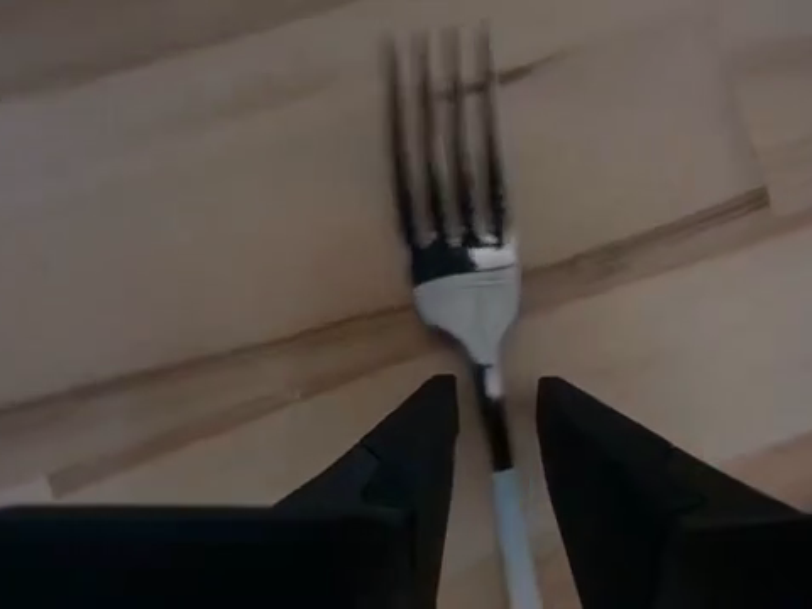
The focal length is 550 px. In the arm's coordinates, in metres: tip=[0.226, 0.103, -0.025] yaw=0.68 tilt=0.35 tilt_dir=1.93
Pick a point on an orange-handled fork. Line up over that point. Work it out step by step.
Orange-handled fork: at (466, 290)
Where the gripper would land: (502, 405)
Offset right in the picture: about -0.009 m
Offset up in the picture: about 0.023 m
Picture right, in the arm's axes = (cos(yaw), sin(yaw)) = (cos(0.68), sin(0.68)) = (0.778, 0.629)
Picture up, in the arm's axes = (-sin(yaw), cos(yaw)) = (-0.629, 0.778)
Move = offset right * picture right + offset up * picture up = -0.009 * (0.778, 0.629) + 0.023 * (-0.629, 0.778) = (-0.021, 0.012) m
New position = tip + move = (0.226, 0.103) + (-0.021, 0.012) = (0.205, 0.115) m
Length of the move = sqrt((-0.021)^2 + 0.012^2) = 0.024 m
Lined up before moving (within 0.02 m)? 0.024 >= 0.02, so no
